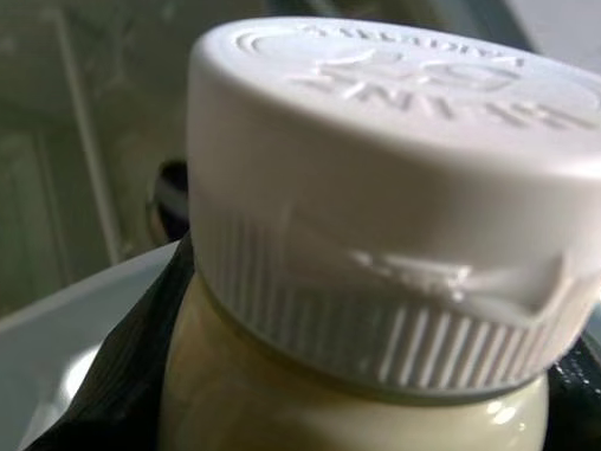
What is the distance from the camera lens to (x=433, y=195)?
0.200ft

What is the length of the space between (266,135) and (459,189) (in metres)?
0.027

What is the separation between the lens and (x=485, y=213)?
64 millimetres

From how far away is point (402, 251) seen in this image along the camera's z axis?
0.062 m

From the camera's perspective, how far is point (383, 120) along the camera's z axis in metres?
0.064

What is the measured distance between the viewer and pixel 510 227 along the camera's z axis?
0.066m

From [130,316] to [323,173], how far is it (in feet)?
0.113

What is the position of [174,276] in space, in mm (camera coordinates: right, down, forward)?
(-19, 8, 73)

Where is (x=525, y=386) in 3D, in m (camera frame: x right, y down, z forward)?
(0.031, 0.022, 0.065)

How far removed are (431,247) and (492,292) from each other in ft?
0.037

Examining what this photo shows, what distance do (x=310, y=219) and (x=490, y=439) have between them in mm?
36

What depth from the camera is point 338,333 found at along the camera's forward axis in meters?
0.064

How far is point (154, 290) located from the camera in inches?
2.82

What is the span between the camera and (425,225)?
0.204 ft

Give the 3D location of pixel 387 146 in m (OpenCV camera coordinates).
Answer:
(0.011, -0.010, 0.060)

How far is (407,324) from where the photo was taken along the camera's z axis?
62 millimetres

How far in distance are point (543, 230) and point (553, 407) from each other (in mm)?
24
